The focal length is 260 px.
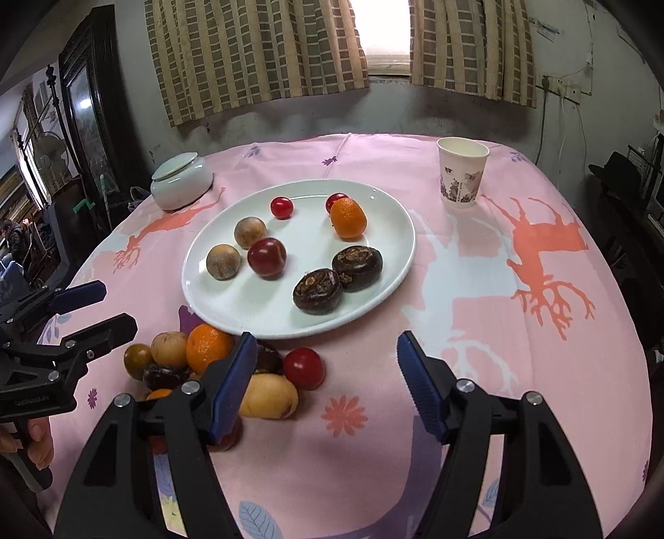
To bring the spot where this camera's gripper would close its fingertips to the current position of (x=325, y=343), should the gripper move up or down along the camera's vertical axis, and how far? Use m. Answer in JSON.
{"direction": "down", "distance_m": 0.025}

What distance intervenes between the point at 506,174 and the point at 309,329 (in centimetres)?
43.1

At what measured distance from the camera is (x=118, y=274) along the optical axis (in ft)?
1.054

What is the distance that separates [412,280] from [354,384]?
116 mm

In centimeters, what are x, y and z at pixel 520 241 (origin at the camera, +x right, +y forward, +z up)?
(22.9, 24.0, 3.5)

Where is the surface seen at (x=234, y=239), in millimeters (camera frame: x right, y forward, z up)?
(-115, 298, 39)

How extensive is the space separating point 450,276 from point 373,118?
34.03 inches

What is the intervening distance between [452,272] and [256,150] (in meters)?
0.522

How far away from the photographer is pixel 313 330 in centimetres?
17.6

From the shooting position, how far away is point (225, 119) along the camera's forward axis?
3.126 ft

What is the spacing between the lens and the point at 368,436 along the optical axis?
15.0 cm

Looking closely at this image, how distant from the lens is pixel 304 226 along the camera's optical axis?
32.0cm

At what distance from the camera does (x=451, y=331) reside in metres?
0.194

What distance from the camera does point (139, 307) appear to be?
0.878 feet

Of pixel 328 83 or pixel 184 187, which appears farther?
pixel 328 83

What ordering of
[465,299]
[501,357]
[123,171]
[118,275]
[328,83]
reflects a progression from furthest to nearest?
[123,171], [328,83], [118,275], [465,299], [501,357]

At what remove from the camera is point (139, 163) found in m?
1.107

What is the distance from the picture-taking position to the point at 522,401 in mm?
62

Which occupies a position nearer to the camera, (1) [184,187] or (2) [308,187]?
(2) [308,187]

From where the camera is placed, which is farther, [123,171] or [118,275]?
[123,171]

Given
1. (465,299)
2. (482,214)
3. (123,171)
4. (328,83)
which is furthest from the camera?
(123,171)

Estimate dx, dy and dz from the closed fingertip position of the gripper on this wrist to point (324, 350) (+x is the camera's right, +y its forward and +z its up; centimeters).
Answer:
(-0.5, 7.6, -3.0)

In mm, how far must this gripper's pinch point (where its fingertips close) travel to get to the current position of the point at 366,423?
82

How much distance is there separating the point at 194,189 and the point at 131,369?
1.209ft

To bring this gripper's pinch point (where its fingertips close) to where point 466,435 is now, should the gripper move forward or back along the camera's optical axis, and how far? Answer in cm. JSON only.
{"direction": "back", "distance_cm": 7.8}

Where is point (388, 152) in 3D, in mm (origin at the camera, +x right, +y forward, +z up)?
(115, 442, 226)

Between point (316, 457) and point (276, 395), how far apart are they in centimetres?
5.7
